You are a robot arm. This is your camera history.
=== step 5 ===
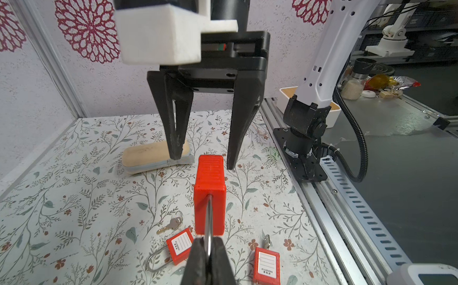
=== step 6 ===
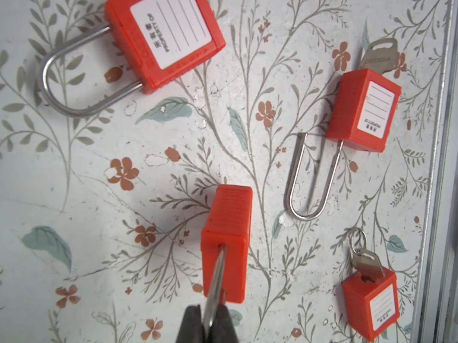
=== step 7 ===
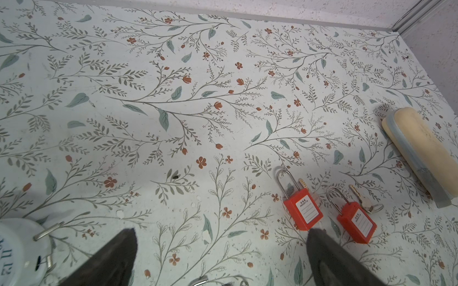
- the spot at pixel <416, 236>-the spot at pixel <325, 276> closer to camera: the spot at pixel <325, 276>
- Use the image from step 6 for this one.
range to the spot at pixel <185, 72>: 4.9 inches
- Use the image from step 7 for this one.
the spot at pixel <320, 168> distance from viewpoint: 13.6 inches
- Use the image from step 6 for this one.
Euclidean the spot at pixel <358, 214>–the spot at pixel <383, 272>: 1.7 inches
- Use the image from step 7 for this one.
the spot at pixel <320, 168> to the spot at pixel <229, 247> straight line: 8.2 inches
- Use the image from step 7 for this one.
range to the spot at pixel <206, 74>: 13.8 inches
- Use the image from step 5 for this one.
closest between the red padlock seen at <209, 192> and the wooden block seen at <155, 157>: the red padlock
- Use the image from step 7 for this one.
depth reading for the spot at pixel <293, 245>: 11.2 inches
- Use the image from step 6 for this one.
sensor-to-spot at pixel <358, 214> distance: 8.7 inches
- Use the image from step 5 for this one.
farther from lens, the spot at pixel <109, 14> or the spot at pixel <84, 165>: the spot at pixel <109, 14>
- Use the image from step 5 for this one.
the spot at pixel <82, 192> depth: 15.4 inches
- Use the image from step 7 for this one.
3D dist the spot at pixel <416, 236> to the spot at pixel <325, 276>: 15.7 inches
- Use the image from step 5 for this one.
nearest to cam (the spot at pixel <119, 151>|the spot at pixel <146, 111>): the spot at pixel <119, 151>
